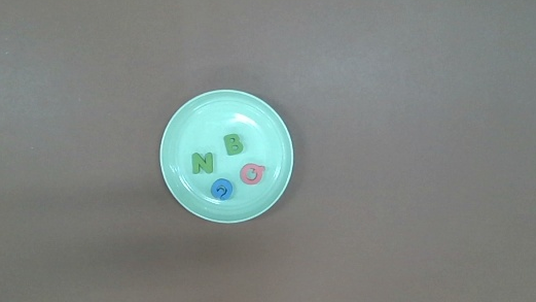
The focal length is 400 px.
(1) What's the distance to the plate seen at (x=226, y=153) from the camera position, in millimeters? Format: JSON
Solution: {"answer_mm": 613}
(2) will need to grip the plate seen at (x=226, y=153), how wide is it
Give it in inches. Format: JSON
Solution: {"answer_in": 7.8}
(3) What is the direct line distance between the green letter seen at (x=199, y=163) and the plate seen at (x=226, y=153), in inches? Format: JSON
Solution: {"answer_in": 1.8}
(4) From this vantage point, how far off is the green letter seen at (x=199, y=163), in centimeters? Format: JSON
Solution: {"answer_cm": 61.4}
